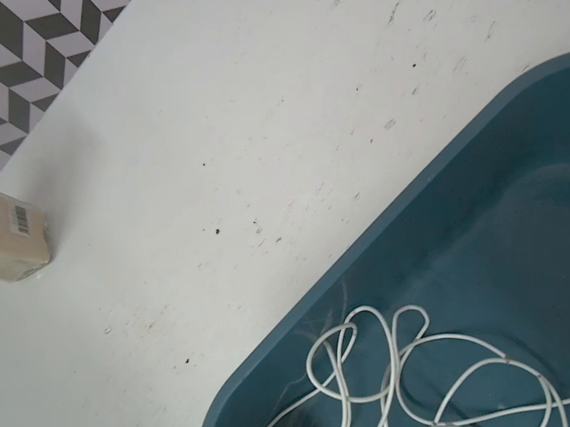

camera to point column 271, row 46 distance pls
319 mm

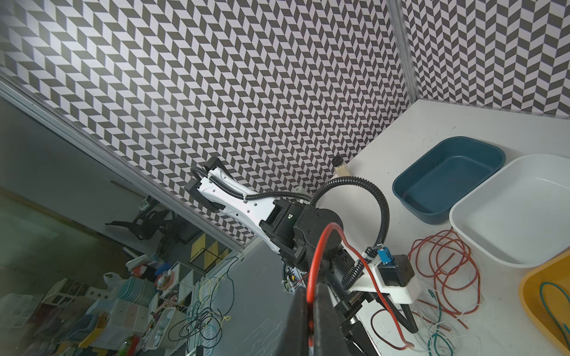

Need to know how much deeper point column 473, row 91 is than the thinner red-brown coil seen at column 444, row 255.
195 mm

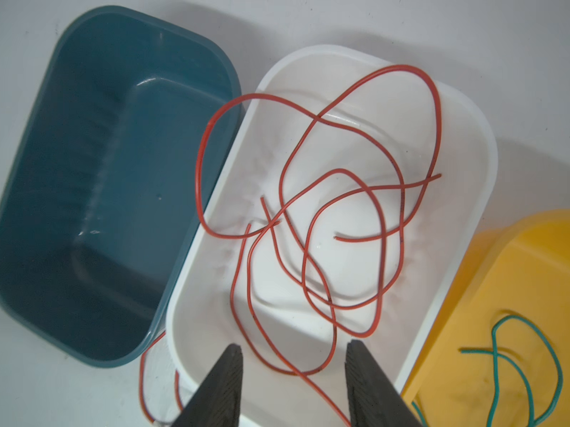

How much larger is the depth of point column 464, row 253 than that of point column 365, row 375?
76 mm

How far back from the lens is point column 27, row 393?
248 mm

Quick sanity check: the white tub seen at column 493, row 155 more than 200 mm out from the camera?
nope

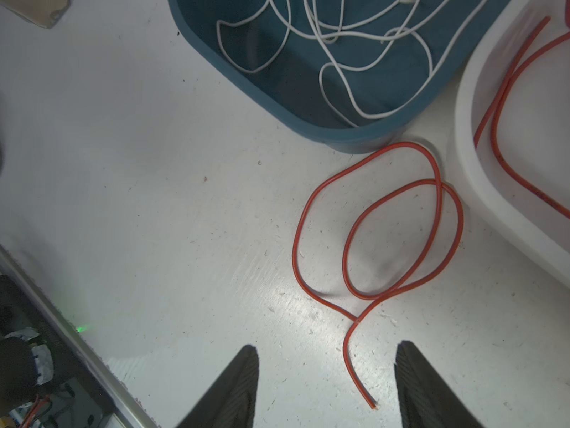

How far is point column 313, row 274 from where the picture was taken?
173 mm

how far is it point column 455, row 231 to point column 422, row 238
20 mm

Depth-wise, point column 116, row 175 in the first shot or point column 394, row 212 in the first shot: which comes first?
point column 394, row 212 in the first shot

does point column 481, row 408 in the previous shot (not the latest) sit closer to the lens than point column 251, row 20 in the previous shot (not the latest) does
yep

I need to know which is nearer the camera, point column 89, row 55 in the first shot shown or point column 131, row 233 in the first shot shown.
point column 131, row 233 in the first shot shown

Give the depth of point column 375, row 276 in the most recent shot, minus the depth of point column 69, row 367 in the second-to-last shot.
-89 mm

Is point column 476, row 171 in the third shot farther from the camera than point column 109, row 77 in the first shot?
nope

